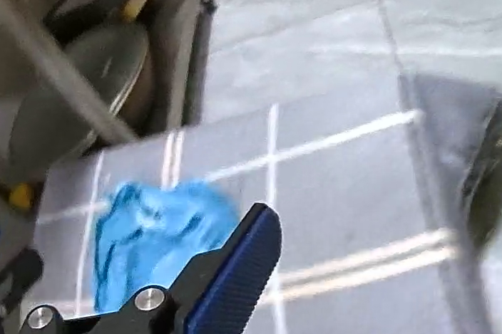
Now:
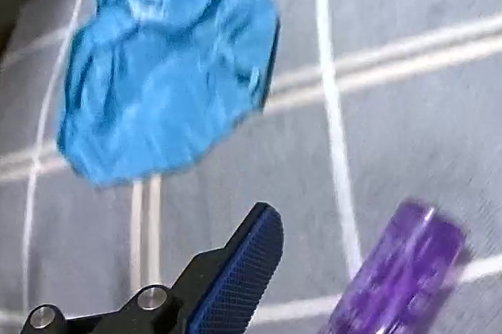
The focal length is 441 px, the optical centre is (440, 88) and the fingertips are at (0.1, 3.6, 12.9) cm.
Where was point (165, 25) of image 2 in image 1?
[162, 232]
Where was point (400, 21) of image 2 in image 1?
[325, 245]
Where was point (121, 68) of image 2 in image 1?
[135, 261]
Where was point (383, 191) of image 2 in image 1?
out of view
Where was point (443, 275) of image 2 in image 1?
out of view
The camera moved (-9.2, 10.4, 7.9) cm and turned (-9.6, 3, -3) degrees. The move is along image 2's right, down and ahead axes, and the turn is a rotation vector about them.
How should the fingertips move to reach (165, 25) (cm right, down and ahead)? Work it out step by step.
In image 1: (162, 232)
Lens distortion: too large to triangulate
Depth ≈ 25.1 cm
Right of the camera ≈ -18.5 cm
Down from the camera ≈ -4.3 cm
Offset = (right, down, depth) - fingertips = (-18.5, -4.3, 25.1) - (0.1, 3.6, 12.9) = (-18.6, -7.9, 12.2) cm
Between the fingers? no
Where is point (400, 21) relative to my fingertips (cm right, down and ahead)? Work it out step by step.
In image 1: (325, 245)
Lens distortion: too large to triangulate
Depth ≈ 25.8 cm
Right of the camera = (x - centre x) * depth / focal length = (400 - 440) * 25.8 / 441 = -2.3 cm
Down from the camera = (y - centre y) * depth / focal length = (21 - 88) * 25.8 / 441 = -3.9 cm
Offset = (right, down, depth) - fingertips = (-2.3, -3.9, 25.8) - (0.1, 3.6, 12.9) = (-2.4, -7.5, 12.9) cm
Between the fingers? no
